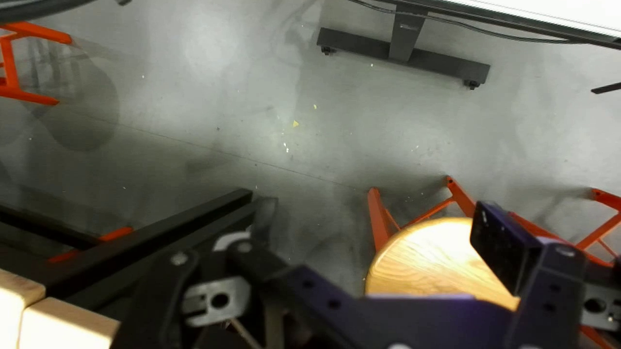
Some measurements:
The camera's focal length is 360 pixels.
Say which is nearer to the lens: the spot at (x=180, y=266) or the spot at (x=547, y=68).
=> spot at (x=180, y=266)
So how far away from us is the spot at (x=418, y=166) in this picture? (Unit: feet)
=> 4.3
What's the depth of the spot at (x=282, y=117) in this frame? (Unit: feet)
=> 4.5
